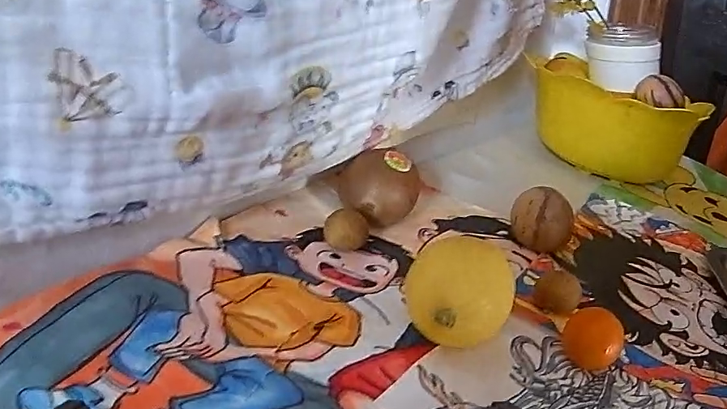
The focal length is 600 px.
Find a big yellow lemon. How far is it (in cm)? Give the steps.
Location: (459, 292)
Edge pixels: (447, 348), (468, 237)
Apparent size = √((468 - 447)² + (348 - 237)²) = 113 px
True size ≈ 5.5 cm
Distance = focal length · true size / apparent size = 600 · 5.5 / 113 = 29.2 cm
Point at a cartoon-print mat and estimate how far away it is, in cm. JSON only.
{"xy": [250, 315], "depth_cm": 29.7}
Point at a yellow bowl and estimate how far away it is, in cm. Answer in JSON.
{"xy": [619, 125], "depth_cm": 49.4}
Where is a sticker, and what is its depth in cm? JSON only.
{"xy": [399, 160], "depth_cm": 39.4}
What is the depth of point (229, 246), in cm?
35.0
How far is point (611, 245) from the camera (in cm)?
41.8
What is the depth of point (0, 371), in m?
0.233
